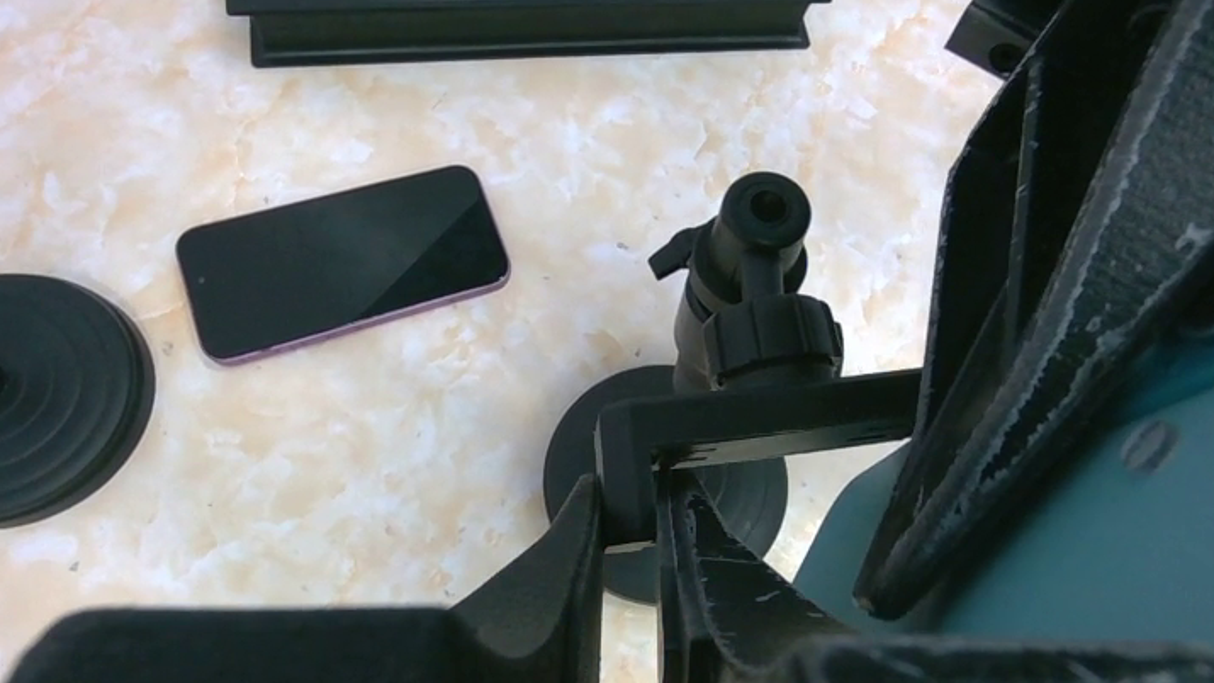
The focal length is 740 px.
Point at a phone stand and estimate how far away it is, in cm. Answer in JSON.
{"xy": [31, 361], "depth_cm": 31.1}
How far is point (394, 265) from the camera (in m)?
0.359
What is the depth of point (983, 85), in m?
0.458
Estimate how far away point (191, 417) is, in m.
0.331
